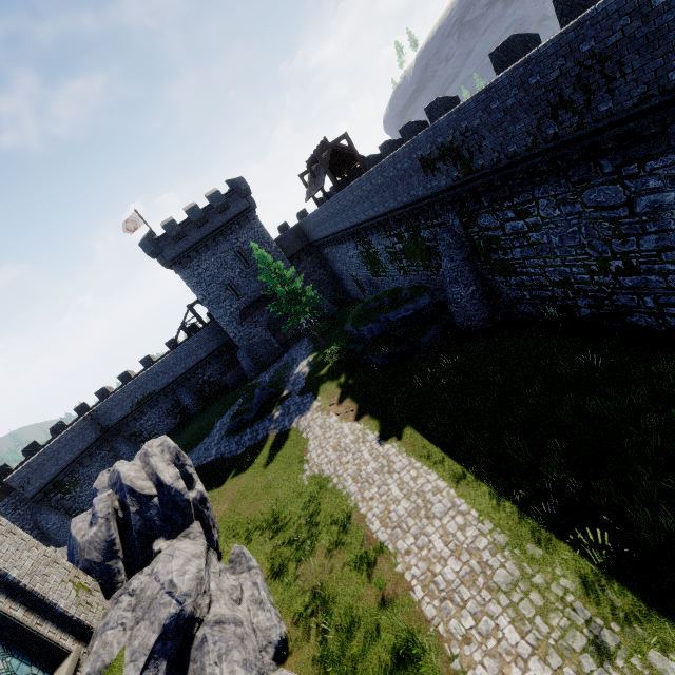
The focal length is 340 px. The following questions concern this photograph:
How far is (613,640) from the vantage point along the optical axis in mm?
6797

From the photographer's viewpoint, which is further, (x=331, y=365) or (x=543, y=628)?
(x=331, y=365)

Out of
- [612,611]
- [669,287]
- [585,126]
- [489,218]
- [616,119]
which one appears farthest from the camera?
[489,218]

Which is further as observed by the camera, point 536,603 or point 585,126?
point 585,126

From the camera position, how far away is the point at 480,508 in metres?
10.5

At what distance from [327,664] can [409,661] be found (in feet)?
7.62

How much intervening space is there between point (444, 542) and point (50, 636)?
1060cm

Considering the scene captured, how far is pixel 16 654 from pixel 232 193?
33.5 metres

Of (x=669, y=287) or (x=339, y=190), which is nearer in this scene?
(x=669, y=287)

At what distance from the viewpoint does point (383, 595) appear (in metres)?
9.97

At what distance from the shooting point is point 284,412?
79.5ft

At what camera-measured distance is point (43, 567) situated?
9.22 meters

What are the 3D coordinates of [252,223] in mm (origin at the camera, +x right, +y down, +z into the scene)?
(-8773, -11825, 34875)

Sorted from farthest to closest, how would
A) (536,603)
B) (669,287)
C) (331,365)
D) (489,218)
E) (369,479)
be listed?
(331,365)
(489,218)
(369,479)
(669,287)
(536,603)

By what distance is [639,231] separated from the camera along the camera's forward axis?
10438 mm

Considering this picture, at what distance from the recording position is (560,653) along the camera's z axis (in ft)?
23.1

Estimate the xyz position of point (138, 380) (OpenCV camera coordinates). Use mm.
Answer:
(-21630, 4647, 36719)

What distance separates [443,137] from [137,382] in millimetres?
37123

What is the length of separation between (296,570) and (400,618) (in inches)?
163

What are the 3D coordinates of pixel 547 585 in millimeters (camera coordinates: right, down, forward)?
(5026, 5933, 8062)

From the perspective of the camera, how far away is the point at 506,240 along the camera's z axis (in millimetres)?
15117

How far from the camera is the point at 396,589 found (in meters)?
9.95

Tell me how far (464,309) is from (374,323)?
5980 millimetres
